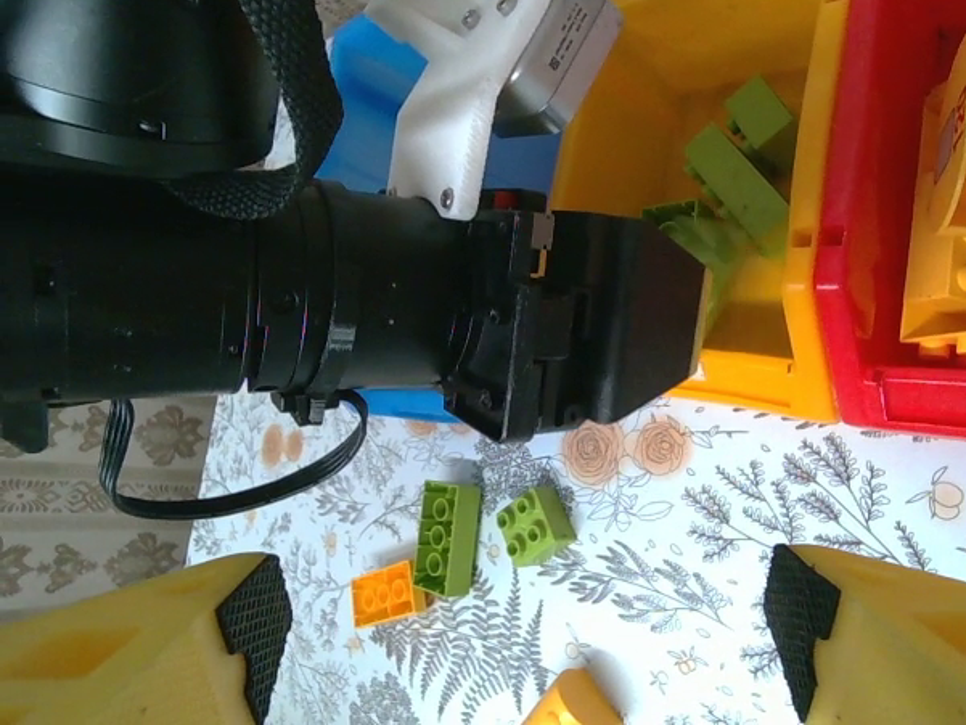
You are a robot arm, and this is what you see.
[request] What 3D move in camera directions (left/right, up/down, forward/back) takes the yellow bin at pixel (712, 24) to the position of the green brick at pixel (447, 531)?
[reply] left 5.0 in, then down 10.0 in, then forward 3.9 in
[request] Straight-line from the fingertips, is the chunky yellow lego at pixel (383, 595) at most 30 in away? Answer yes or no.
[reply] yes
